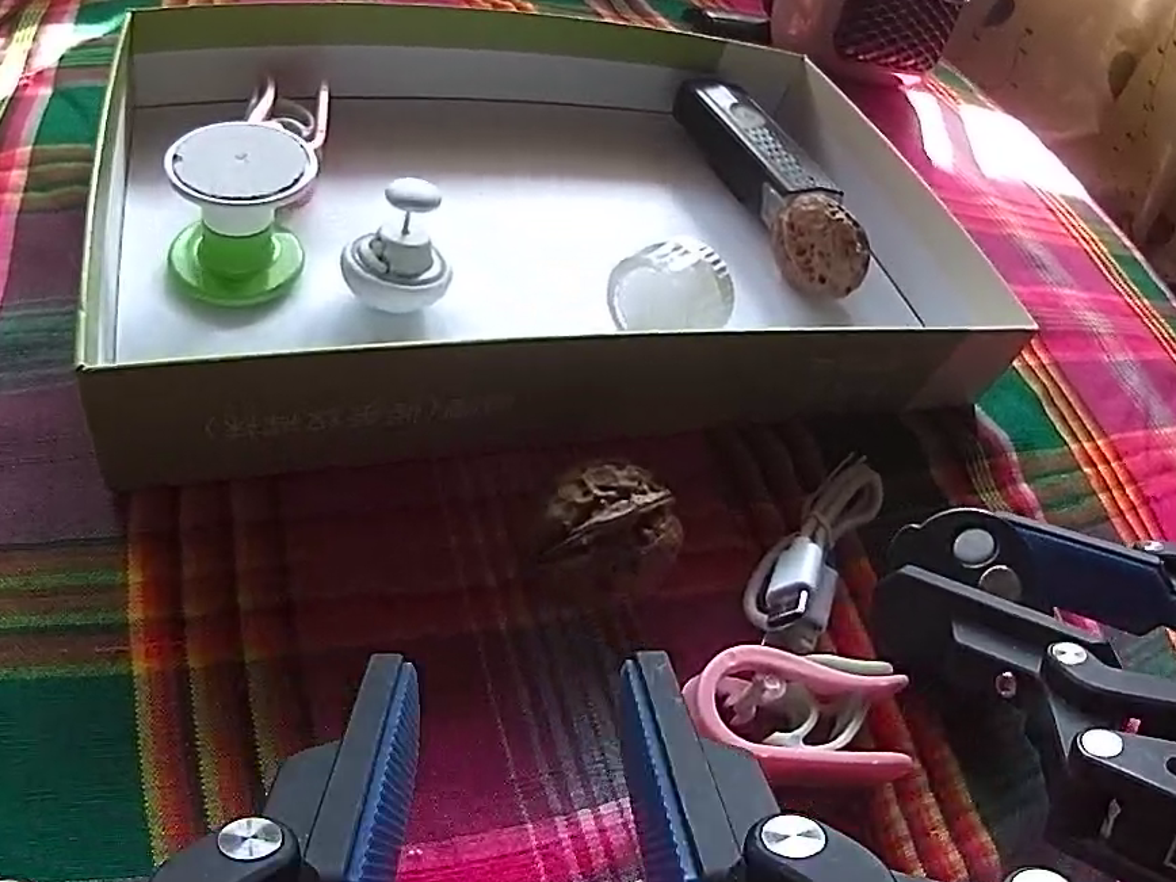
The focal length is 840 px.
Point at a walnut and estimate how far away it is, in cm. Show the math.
Pixel: (609, 531)
Endpoints: (588, 599), (633, 464)
Size in the image = √((633 - 588)² + (599 - 464)²) = 142 px
Real size ≈ 2.6 cm
Depth = focal length · real size / size in the image = 840 · 2.6 / 142 = 15.4 cm
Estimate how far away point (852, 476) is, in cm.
18.7
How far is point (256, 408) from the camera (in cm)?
14.3
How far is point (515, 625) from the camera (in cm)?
15.6
